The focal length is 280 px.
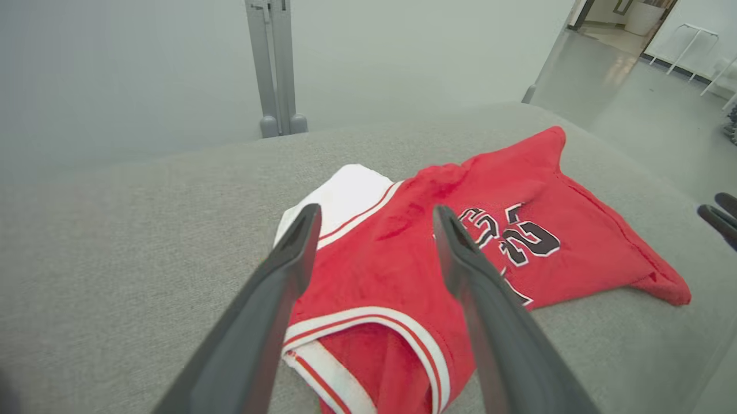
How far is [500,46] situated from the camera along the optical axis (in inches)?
35.23

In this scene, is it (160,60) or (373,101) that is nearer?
(160,60)

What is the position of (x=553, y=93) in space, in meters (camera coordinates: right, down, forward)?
(1.376, -0.779, 2.064)

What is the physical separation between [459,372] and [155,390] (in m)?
0.202

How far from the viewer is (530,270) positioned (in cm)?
26.3

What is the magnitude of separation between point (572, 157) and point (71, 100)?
89.1 cm

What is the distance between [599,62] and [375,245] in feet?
12.799

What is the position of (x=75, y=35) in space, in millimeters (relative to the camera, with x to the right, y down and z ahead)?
(-486, -270, 435)

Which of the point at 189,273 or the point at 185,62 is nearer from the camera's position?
the point at 189,273

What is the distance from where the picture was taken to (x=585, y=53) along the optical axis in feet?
9.884

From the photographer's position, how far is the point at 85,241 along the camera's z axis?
0.810ft

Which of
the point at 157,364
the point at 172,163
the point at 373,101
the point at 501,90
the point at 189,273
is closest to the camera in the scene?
the point at 157,364

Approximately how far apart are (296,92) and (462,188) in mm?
509

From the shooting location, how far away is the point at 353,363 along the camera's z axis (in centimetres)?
18.9

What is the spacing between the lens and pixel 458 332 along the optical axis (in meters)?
0.197

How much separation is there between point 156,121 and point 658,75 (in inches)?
171.85

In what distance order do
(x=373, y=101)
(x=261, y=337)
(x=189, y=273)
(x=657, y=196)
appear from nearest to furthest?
1. (x=261, y=337)
2. (x=189, y=273)
3. (x=657, y=196)
4. (x=373, y=101)

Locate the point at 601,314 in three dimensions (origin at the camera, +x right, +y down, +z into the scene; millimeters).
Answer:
(226, 113, 264)

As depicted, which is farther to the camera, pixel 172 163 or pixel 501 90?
pixel 501 90

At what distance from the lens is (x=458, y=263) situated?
7.9cm

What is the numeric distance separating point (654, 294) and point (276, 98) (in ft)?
2.421

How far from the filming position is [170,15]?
0.482m

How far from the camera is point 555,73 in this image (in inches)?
95.41
